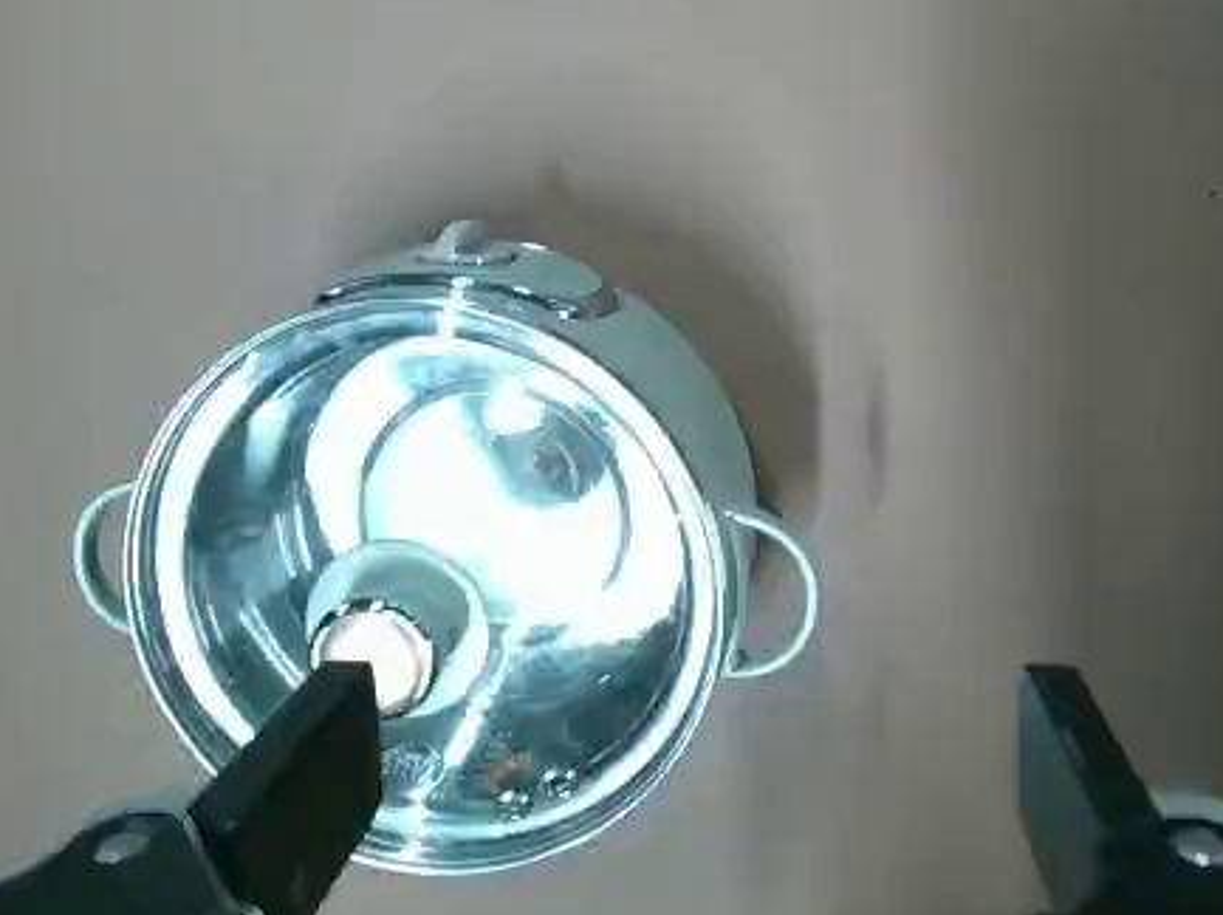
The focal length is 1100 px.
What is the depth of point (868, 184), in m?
0.539
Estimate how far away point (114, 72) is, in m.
0.553
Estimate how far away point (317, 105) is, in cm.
55.0
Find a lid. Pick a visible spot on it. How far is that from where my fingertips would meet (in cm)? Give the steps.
Where the fingertips would meet: at (707, 682), depth: about 15.6 cm
Lid: at (410, 487), depth: about 54.1 cm
Ahead = object depth - fingertip depth = 54.1 - 15.6 = 38.5 cm
Right of the fingertips: about -16.7 cm
Down from the fingertips: about 2.9 cm
Total distance = sqrt(ahead^2 + right^2 + down^2) = sqrt(38.5^2 + (-16.7)^2 + 2.9^2) = 42.1 cm
